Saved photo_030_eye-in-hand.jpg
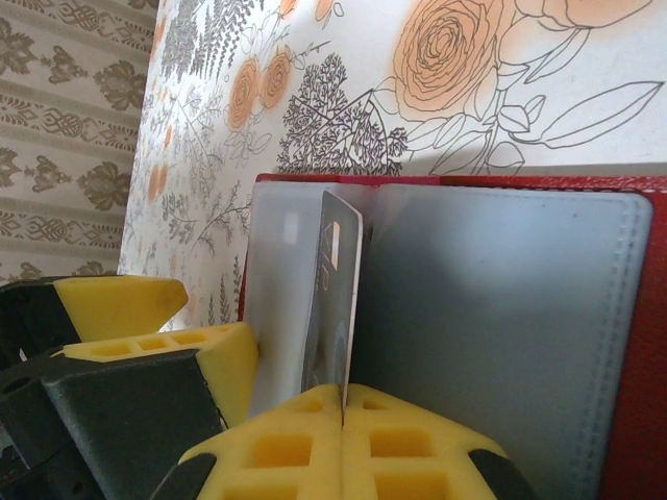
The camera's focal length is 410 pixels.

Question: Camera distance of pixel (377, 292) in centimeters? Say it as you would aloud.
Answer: Eleven centimetres.

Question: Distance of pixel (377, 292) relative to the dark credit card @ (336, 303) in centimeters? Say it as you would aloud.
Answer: Two centimetres.

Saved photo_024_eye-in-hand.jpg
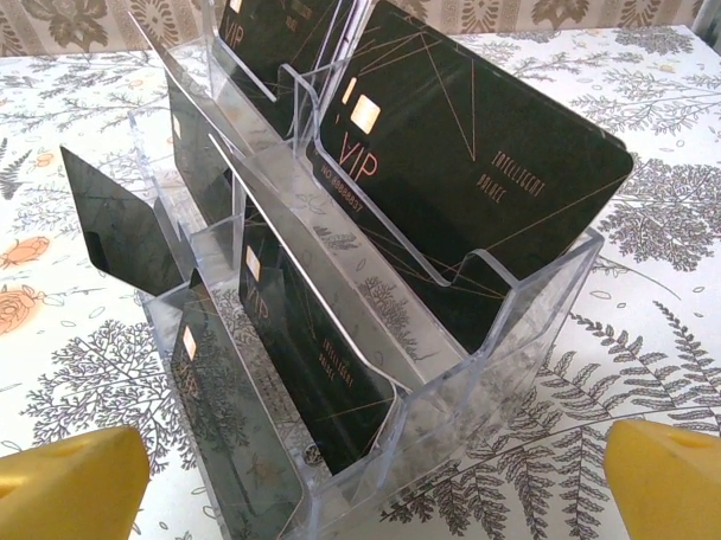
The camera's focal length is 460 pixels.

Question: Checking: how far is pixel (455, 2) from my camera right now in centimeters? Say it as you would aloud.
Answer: Thirty-eight centimetres.

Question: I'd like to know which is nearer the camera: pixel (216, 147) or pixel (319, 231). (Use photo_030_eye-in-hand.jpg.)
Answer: Pixel (319, 231).

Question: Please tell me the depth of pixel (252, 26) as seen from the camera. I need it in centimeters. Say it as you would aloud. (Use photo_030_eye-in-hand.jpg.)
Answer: Twenty-three centimetres.

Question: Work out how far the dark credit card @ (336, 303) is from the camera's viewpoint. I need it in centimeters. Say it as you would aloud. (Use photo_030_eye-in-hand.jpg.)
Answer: Nine centimetres.

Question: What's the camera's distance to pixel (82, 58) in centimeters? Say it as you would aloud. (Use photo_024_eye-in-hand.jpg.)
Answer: Thirty-eight centimetres.

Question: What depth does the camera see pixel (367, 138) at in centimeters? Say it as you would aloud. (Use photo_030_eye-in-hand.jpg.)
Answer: Thirteen centimetres.

